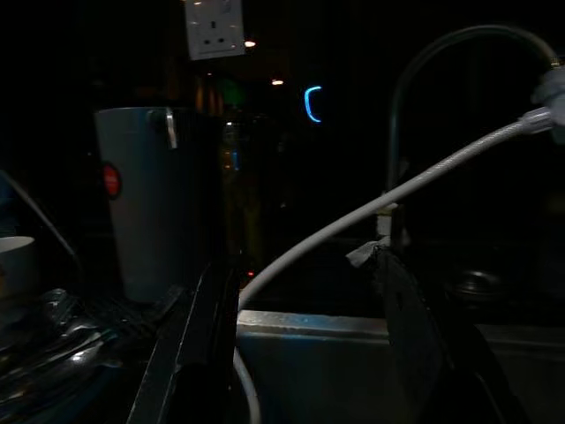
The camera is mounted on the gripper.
Input: For my depth test, please say which of pixel <490, 285> and pixel <46, 366> is the farther object.
Output: pixel <490, 285>
Input: From the camera, how far is pixel <330, 407>? Round it. Don't use digits.
Output: forty-three centimetres
Input: Answer this for the image: pixel <129, 349> closer to the camera than pixel <20, 281>?
Output: yes
